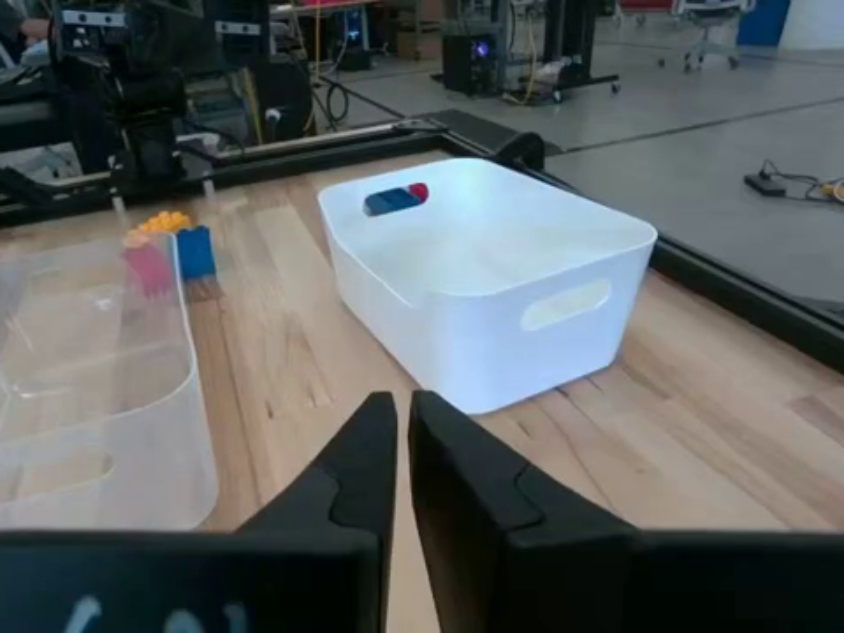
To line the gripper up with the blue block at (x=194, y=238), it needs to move 15 centimeters to the left.
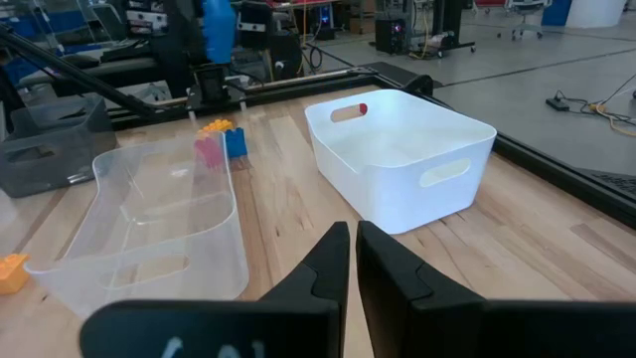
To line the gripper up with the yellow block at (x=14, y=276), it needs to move 29 centimeters to the left.
